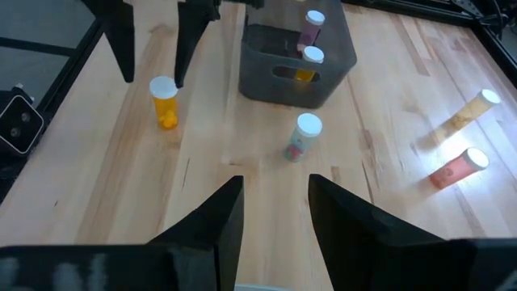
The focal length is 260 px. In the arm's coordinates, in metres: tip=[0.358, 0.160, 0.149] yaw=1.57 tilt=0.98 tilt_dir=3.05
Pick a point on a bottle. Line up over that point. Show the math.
Bottle: pixel (162, 85)
Going straight down, the gripper lands at: (245, 264)
Offset right in the picture: about -0.093 m
Offset up in the picture: about 0.148 m
Picture right, in the arm's axes = (cos(yaw), sin(yaw)) = (cos(1.57), sin(1.57)) = (0.001, 1.000)
Picture up, in the arm's axes = (-sin(yaw), cos(yaw)) = (-1.000, 0.001)
Move = offset right * picture right + offset up * picture up = -0.093 * (0.001, 1.000) + 0.148 * (-1.000, 0.001) = (-0.148, -0.093) m
Goal = tip + move = (0.358, 0.160) + (-0.148, -0.093) = (0.210, 0.067) m
Length of the move = sqrt((-0.148)^2 + (-0.093)^2) = 0.175 m
Lined up before moving (within 0.02 m)? 0.175 >= 0.02, so no
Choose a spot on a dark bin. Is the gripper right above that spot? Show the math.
Dark bin: pixel (271, 61)
Going straight down, the gripper lands at: (245, 264)
Offset right in the picture: about 0.016 m
Offset up in the picture: about 0.196 m
Picture right, in the arm's axes = (cos(yaw), sin(yaw)) = (cos(1.57), sin(1.57)) = (0.001, 1.000)
Picture up, in the arm's axes = (-sin(yaw), cos(yaw)) = (-1.000, 0.001)
Move = offset right * picture right + offset up * picture up = 0.016 * (0.001, 1.000) + 0.196 * (-1.000, 0.001) = (-0.196, 0.016) m
Goal = tip + move = (0.358, 0.160) + (-0.196, 0.016) = (0.162, 0.176) m
Length of the move = sqrt((-0.196)^2 + 0.016^2) = 0.197 m
Lined up (within 0.02 m)? 0.197 >= 0.02, so no
